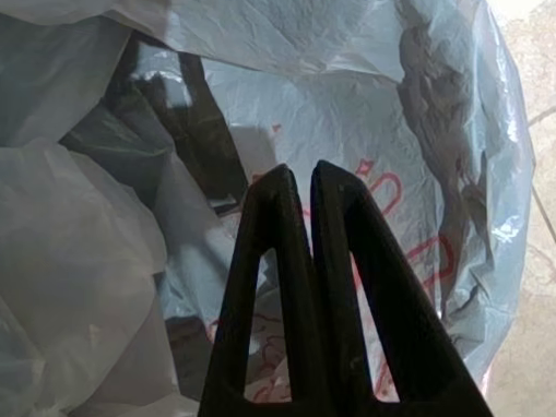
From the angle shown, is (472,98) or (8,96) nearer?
(472,98)

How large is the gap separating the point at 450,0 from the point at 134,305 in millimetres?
188

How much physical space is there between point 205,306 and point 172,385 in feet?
0.185

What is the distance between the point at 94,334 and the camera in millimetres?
300

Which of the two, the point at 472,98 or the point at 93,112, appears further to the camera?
the point at 93,112

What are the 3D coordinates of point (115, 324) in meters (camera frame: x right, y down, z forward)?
(-0.072, 0.051, 0.305)

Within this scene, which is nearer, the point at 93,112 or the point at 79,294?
the point at 79,294

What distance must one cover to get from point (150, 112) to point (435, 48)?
8.77 inches

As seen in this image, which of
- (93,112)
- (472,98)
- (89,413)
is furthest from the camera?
(93,112)

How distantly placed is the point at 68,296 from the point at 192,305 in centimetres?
6.4

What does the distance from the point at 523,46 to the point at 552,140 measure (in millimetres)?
72

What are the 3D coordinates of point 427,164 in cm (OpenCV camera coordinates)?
(5.2, -1.5, 25.1)

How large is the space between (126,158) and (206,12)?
15.4 cm

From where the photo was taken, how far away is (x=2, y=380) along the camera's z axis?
0.264 m

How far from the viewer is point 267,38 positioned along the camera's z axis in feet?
0.849

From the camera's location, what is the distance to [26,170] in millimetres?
313

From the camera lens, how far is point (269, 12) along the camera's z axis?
0.246 m

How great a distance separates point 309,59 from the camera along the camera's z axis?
0.842ft

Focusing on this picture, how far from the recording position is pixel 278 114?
34.3cm

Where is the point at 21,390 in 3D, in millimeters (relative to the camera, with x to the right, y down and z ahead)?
(-99, 70, 267)

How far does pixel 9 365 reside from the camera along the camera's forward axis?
0.875ft

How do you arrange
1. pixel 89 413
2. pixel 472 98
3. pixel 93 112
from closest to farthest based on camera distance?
pixel 472 98 < pixel 89 413 < pixel 93 112

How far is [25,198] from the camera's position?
1.009 ft
